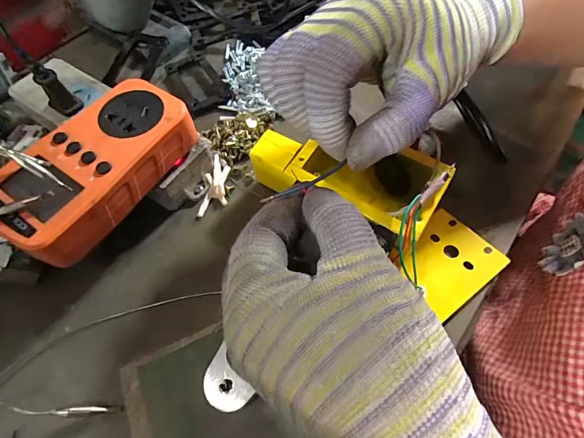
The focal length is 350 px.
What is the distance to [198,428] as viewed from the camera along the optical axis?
0.654 ft

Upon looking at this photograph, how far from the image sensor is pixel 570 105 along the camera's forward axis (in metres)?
0.325

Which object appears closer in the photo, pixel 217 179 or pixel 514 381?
pixel 514 381

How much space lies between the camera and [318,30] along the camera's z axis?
6.28 inches

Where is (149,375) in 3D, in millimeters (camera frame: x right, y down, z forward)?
(-86, 94, 213)

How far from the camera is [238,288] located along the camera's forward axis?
0.137 meters

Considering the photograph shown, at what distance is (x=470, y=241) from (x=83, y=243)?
254 mm

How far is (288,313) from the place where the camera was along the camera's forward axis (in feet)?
0.410

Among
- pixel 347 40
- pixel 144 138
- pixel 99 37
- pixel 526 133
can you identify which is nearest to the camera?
pixel 347 40

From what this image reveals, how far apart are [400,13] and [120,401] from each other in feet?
0.826

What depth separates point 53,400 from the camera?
0.206 metres

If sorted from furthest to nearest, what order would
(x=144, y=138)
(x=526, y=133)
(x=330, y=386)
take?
1. (x=526, y=133)
2. (x=144, y=138)
3. (x=330, y=386)

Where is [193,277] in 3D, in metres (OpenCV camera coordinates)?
(-0.069, 0.040, 0.242)

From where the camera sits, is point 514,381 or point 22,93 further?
point 22,93

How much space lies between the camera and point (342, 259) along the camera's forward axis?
0.138 m

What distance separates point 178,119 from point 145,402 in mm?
173

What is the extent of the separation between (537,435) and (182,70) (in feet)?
1.268

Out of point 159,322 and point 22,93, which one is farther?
point 22,93

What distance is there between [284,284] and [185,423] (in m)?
0.125

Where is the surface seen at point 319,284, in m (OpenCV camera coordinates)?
(0.011, 0.025, 0.134)

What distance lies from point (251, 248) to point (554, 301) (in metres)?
0.165

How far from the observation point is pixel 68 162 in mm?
210

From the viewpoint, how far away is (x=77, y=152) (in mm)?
212
